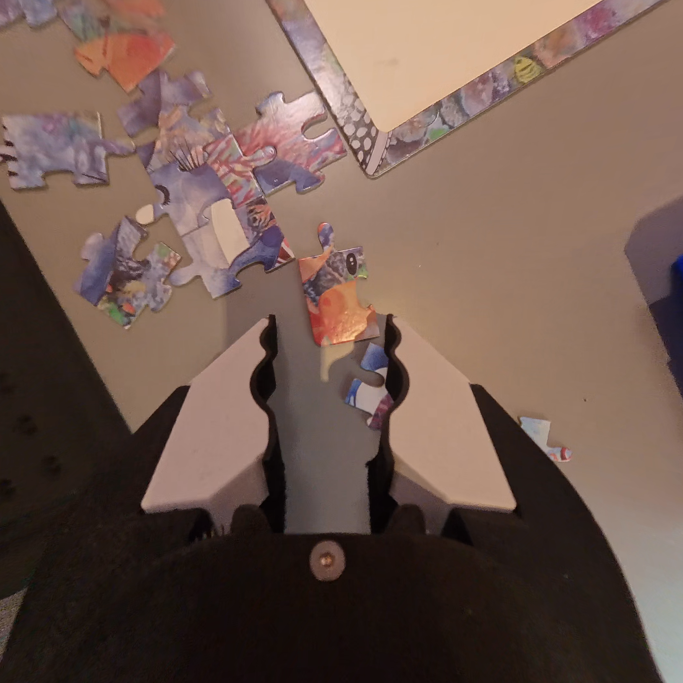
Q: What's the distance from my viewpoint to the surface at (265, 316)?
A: 15.9 centimetres
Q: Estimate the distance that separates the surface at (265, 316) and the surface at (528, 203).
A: 14.7 centimetres
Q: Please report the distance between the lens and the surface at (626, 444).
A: 17.1 centimetres
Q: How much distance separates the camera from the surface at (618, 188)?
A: 16.5 centimetres
